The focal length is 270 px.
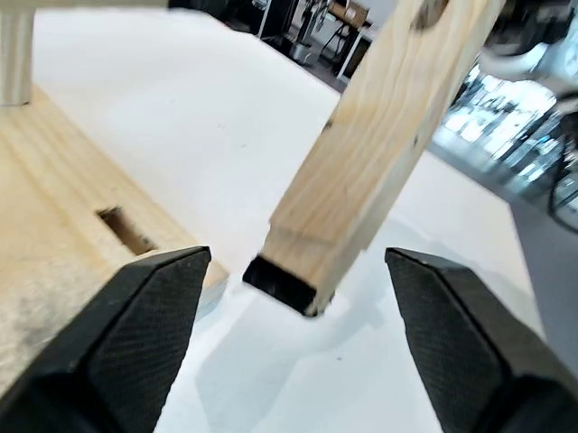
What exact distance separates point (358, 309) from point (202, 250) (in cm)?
14.6

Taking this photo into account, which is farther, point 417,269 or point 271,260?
point 271,260

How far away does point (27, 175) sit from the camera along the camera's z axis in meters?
0.143

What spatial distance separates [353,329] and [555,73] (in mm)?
254

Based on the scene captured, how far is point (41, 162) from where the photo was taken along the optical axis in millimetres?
153

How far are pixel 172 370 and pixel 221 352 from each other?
3.07 inches

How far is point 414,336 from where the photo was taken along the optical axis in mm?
78

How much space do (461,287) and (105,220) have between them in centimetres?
17.1

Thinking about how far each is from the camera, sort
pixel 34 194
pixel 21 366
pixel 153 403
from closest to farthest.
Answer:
pixel 153 403 < pixel 21 366 < pixel 34 194

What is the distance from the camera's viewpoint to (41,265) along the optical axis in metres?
0.117

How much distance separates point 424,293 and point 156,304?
2.67 inches

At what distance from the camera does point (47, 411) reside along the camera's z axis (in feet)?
0.145

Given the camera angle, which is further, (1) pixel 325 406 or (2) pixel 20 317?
(1) pixel 325 406

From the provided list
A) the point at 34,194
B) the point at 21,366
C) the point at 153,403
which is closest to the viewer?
the point at 153,403

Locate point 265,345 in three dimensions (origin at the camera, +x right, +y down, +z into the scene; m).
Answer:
(-0.017, 0.063, 0.158)

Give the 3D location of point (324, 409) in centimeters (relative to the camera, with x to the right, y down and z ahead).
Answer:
(1.6, 9.4, 14.7)

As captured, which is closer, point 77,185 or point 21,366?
point 21,366

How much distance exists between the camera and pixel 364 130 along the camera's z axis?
10.9cm

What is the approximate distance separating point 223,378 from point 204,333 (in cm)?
2.6

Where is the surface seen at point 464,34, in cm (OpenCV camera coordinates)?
(6.4, -7.6, 10.2)

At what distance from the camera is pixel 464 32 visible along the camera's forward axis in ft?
0.336

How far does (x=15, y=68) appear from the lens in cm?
16.3

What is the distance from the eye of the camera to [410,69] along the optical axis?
0.354 feet
